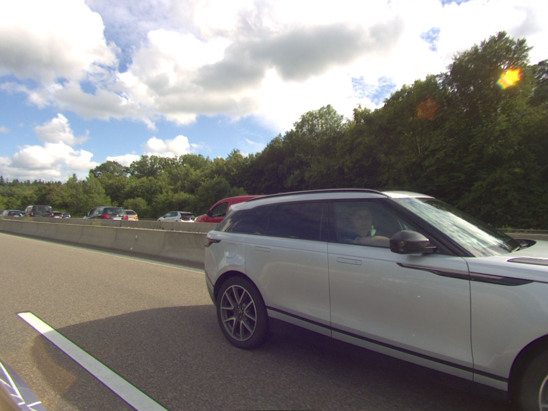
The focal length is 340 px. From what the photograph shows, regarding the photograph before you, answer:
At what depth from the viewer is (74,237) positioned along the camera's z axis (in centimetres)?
1588

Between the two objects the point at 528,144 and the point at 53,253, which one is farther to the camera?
the point at 528,144

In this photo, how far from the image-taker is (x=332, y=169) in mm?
52753

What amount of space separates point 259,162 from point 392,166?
24235 mm

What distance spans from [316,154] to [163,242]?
140ft

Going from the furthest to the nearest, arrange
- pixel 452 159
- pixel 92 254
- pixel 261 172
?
pixel 261 172, pixel 452 159, pixel 92 254

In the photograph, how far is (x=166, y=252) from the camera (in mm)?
10435

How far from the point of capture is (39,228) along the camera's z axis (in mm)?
19890

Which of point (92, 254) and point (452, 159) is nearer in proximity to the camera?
point (92, 254)

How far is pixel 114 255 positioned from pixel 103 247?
86.0 inches

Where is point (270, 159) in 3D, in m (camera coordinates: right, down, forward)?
(-0.64, -7.74, 59.50)

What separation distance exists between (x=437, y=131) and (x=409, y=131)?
526cm

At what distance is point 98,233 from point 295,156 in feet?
142

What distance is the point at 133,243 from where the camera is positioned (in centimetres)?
1210

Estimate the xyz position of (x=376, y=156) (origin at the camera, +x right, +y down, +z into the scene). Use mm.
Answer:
(12748, -5894, 42255)

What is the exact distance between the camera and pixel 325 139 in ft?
165

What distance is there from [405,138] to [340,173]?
9048 millimetres

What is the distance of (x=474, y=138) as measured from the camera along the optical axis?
3599cm

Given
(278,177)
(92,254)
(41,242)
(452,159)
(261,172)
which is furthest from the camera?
(261,172)

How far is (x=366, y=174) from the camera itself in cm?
4503

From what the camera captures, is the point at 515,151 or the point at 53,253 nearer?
the point at 53,253

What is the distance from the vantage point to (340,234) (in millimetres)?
4444

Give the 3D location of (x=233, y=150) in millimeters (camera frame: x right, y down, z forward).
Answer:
(-8530, -11322, 72101)
